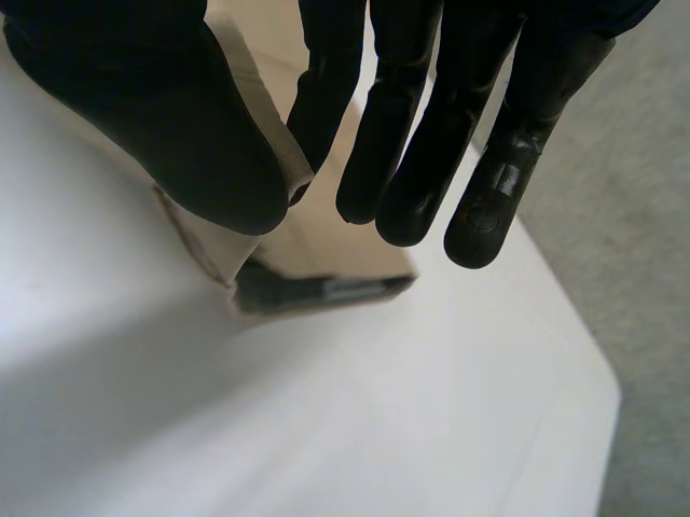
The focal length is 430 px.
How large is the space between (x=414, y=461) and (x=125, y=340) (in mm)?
275

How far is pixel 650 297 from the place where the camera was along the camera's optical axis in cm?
68.2

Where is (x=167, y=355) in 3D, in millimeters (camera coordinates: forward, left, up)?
(295, 121, -71)

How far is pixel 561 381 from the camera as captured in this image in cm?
60.5

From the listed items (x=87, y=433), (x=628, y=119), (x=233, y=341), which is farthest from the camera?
(x=628, y=119)

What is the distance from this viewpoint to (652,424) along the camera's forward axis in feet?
2.392

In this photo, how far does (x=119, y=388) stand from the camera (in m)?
0.269

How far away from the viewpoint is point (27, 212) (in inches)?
10.64

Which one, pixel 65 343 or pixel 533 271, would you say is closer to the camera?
pixel 65 343

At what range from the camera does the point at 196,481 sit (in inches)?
10.91

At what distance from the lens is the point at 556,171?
718 mm

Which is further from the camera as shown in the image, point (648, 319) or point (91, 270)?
point (648, 319)

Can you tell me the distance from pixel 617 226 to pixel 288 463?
2.108ft

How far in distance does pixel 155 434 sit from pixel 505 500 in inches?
13.85

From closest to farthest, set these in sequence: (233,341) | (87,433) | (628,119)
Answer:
1. (87,433)
2. (233,341)
3. (628,119)

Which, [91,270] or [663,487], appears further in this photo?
[663,487]

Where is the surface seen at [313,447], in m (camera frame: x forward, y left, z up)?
(0.342, 0.023, -0.156)

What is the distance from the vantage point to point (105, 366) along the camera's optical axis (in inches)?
10.56

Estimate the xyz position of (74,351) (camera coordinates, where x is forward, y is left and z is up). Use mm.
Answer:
(260, 165, -60)

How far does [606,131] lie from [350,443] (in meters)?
0.615

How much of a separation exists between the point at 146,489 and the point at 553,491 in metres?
0.446

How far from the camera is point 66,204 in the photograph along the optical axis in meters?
0.286

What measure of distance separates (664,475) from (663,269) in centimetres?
37.8
